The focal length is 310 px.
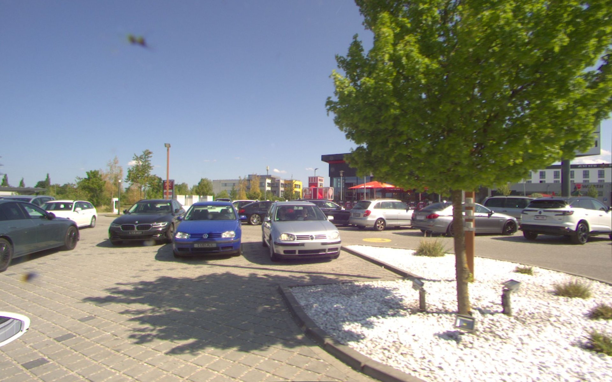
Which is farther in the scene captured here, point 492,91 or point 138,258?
point 138,258

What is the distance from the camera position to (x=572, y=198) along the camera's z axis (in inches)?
2354

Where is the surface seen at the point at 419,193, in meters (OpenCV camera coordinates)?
(1.27, -0.03, 3.50)

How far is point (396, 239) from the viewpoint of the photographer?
12.0m

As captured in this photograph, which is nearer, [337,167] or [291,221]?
[291,221]

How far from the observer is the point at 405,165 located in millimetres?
3629

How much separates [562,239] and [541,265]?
692 centimetres

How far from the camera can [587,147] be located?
3.06 metres

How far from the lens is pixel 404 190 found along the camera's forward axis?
329cm

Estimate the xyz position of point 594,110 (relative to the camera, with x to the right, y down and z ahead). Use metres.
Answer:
(2.22, -0.64, 2.42)

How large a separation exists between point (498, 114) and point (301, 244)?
14.7 ft

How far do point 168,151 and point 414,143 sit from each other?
27.0 metres

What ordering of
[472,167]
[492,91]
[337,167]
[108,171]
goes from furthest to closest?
[108,171]
[337,167]
[472,167]
[492,91]

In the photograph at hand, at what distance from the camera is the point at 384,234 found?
44.9ft

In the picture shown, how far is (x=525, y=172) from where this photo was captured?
122 inches

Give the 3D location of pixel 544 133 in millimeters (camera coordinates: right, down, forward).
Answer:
(2094, -534, 2756)

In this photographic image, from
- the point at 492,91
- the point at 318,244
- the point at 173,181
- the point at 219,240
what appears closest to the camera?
the point at 492,91

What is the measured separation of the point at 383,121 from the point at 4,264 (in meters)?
8.27

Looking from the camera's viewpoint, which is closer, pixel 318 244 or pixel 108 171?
pixel 318 244

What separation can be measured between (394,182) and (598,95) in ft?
5.63

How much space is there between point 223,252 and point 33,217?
4793 millimetres

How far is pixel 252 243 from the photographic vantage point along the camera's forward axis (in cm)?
1096

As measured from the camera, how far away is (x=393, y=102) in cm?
269
